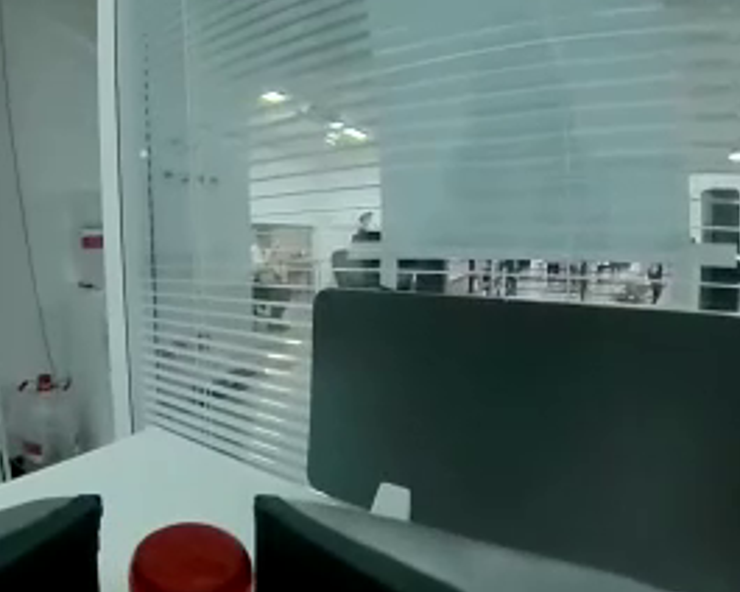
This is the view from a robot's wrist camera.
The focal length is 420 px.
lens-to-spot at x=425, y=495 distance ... 43.4 cm.
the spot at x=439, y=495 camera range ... 42.9 cm.
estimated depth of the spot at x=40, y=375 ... 134.7 cm.
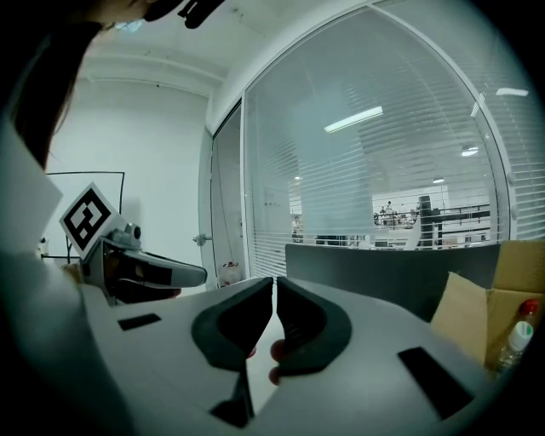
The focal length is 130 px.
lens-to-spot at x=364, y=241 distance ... 41.6 cm.
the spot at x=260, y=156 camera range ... 81.2 cm.
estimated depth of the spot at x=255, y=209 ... 86.1 cm.
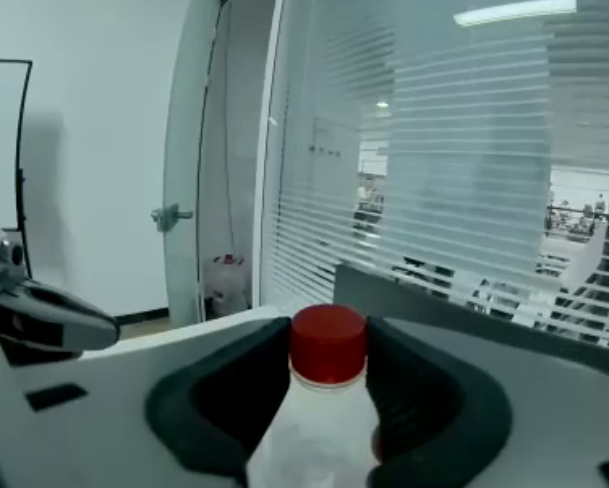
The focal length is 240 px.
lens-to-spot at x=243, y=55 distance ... 166.9 cm.
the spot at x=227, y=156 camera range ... 184.2 cm.
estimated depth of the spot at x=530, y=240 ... 30.1 cm.
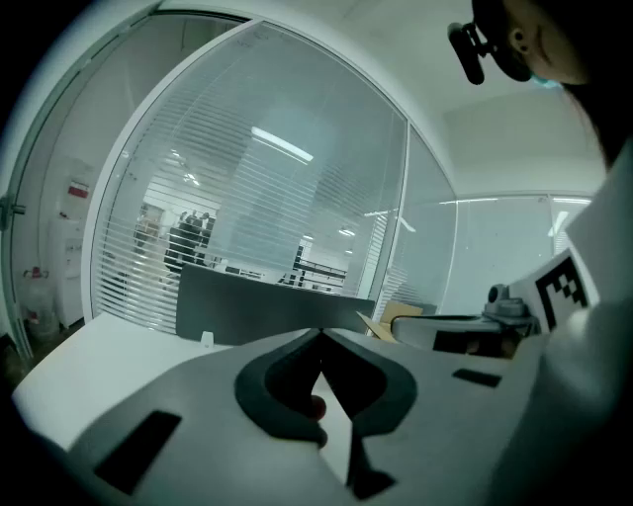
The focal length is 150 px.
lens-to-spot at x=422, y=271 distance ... 106.3 cm.
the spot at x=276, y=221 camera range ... 52.9 cm.
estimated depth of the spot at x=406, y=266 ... 91.5 cm.
